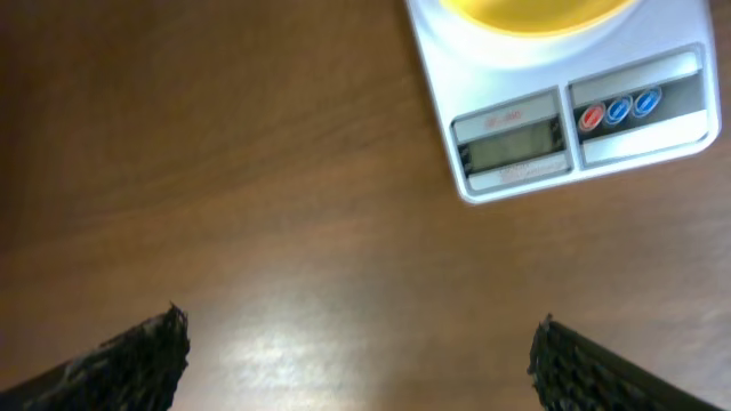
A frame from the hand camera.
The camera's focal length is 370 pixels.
1. Would you say the spot at pixel <146, 272> or the spot at pixel <312, 200> is farther from the camera?
spot at pixel <146, 272>
2. If you stretched a string from the spot at pixel <537, 176> straight to the spot at pixel <121, 193>, how long would it be? Answer in mm. Number only.
395
3. what is distance of the spot at pixel <537, 176> to the camera
Answer in mm. Number only.
249
